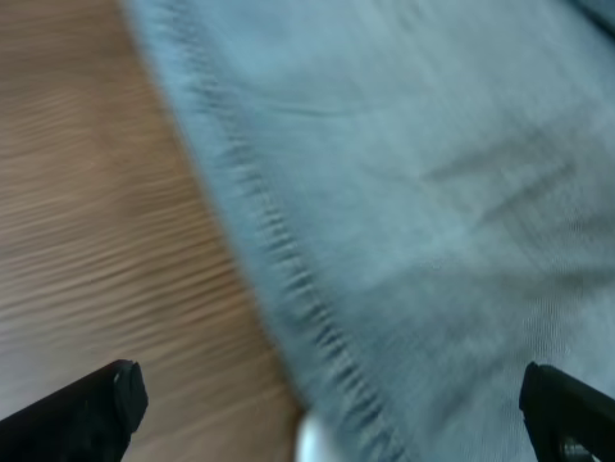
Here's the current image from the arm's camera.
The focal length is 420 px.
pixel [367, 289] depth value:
0.152 m
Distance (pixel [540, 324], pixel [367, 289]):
0.073 m
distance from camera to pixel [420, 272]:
0.155 m
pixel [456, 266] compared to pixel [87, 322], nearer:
pixel [87, 322]
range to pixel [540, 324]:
0.159 m
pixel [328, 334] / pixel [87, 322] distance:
0.079 m
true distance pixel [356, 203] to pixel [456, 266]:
0.046 m
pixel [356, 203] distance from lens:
0.156 m
